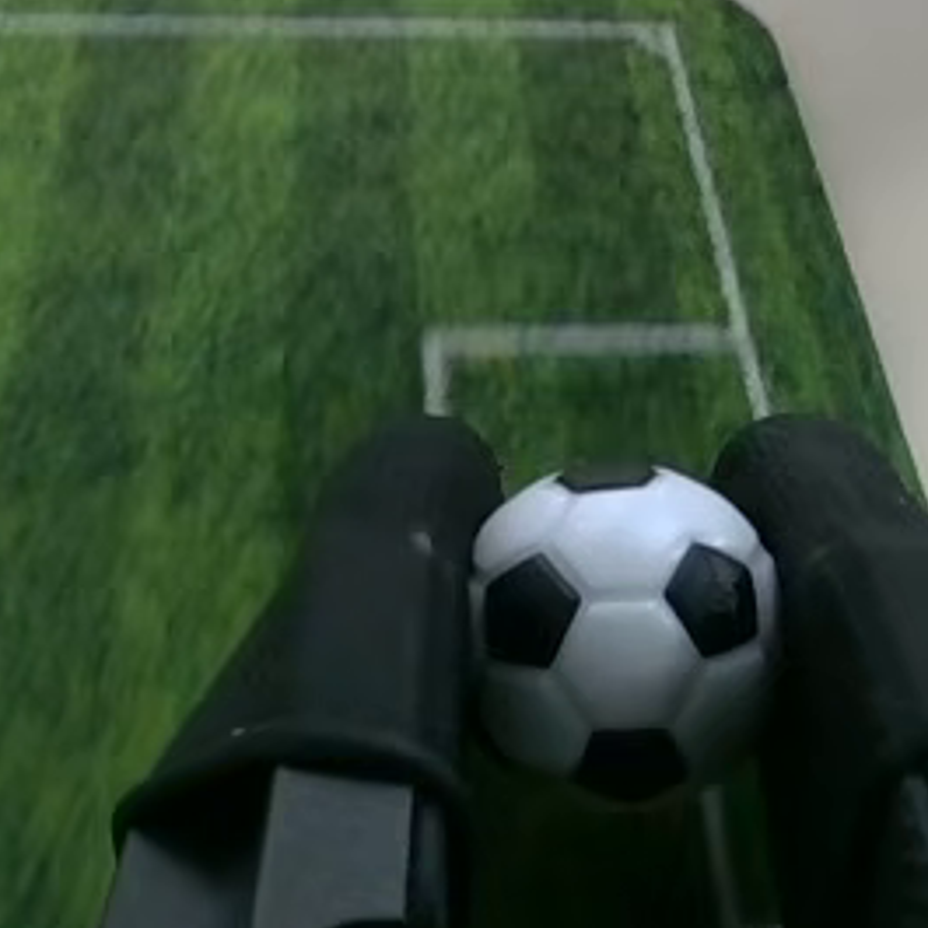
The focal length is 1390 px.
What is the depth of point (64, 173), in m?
0.14
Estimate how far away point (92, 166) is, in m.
0.14
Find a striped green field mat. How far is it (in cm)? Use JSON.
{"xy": [22, 383], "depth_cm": 12.6}
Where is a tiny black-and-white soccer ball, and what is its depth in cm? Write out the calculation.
Location: (618, 625)
Edge pixels: (619, 480), (639, 801)
Apparent span = √((639 - 619)² + (801 - 480)²) = 322 px
True span ≈ 1.9 cm
Distance = focal length × true span / apparent span = 1390 × 1.9 / 322 = 8.2 cm
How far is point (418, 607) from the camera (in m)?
0.07
